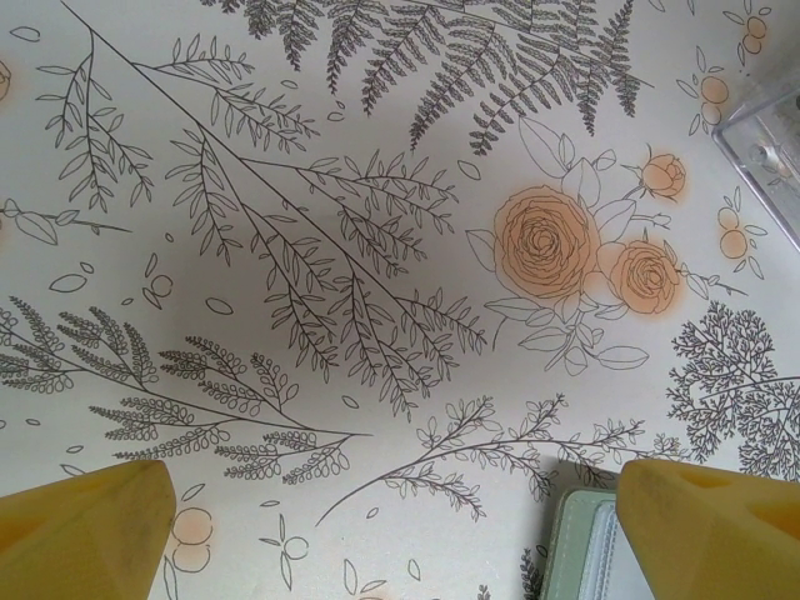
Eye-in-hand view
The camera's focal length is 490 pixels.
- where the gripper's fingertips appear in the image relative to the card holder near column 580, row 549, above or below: Above.
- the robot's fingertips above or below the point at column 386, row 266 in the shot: Below.
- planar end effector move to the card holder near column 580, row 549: Right: 54 mm, down: 66 mm.
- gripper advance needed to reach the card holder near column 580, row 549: 34 mm.
